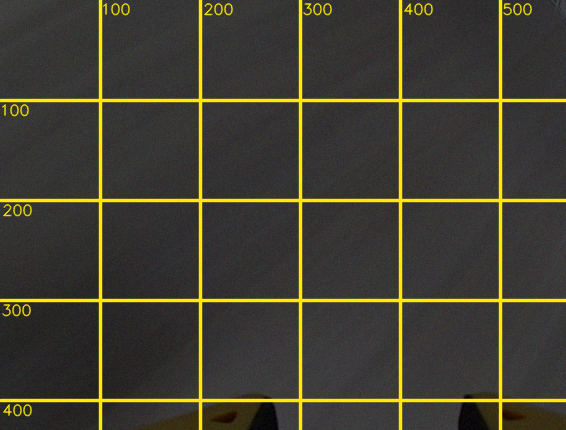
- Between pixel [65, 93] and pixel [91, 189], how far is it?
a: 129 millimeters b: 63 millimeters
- b
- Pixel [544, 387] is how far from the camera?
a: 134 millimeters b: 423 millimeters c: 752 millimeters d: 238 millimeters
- d
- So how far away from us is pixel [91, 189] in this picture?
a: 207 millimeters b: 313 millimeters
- a
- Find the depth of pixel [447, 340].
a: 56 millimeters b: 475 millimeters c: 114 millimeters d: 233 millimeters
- d
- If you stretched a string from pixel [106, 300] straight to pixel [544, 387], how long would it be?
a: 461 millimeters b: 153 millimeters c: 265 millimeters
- c
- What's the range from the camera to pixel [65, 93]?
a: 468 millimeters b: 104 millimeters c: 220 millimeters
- c
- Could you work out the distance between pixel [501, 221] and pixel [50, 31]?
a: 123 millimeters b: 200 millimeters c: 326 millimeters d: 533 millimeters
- c
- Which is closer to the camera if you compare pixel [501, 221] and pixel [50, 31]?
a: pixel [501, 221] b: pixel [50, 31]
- b
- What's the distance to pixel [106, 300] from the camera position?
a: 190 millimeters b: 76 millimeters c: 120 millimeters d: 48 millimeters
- a
